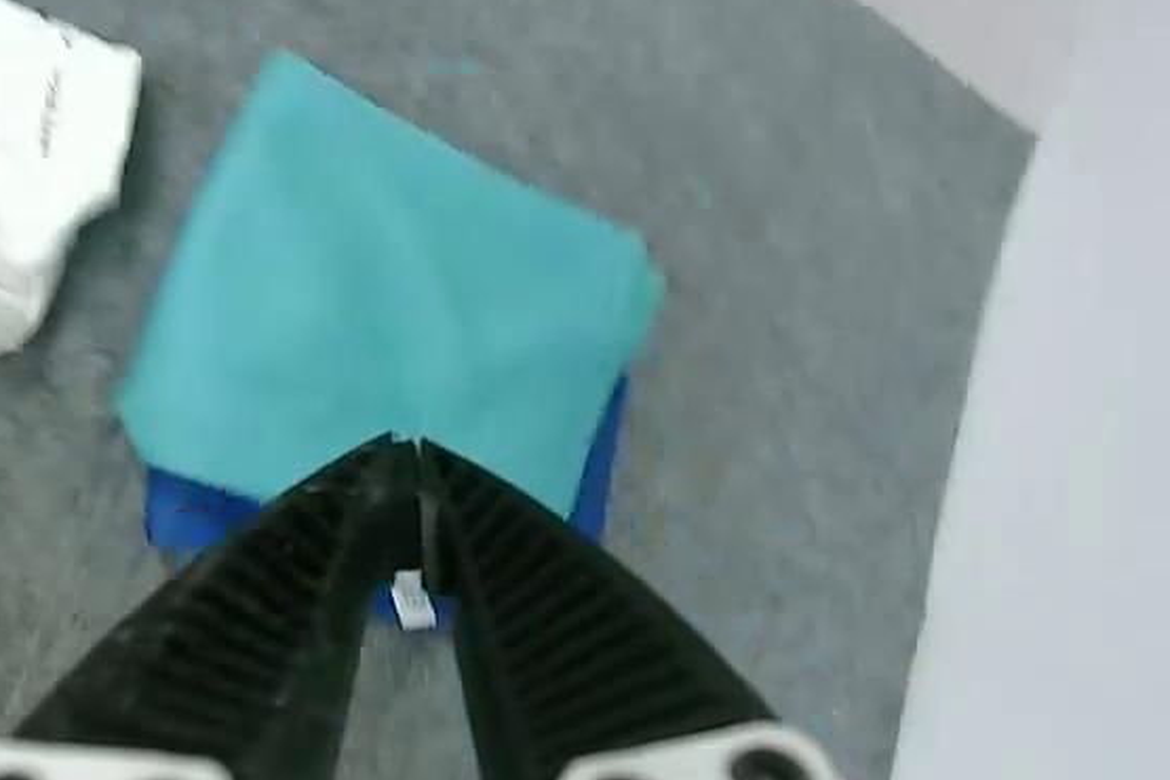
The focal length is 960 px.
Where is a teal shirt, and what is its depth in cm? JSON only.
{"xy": [391, 294], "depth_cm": 32.1}
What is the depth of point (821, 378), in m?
0.465
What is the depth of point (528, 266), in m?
0.345
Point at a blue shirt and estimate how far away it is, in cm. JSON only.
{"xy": [184, 507], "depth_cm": 29.9}
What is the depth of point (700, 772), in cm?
7.7
